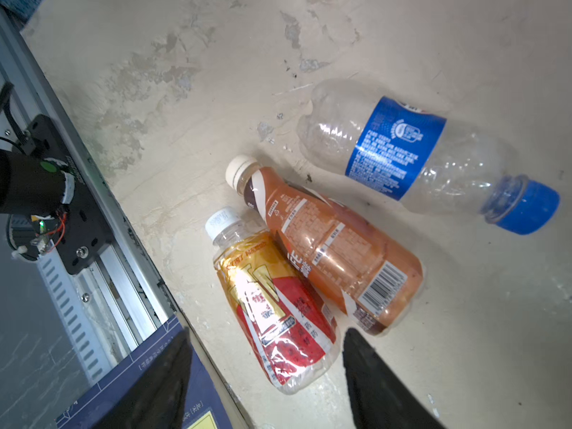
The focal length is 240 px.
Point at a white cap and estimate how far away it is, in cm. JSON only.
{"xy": [224, 218], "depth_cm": 19.6}
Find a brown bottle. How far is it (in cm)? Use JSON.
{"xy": [360, 267], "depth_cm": 14.5}
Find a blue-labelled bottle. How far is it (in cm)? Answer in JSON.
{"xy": [417, 155], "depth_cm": 14.5}
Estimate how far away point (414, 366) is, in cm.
18.8
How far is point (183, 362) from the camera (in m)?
0.089
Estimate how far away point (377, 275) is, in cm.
14.1
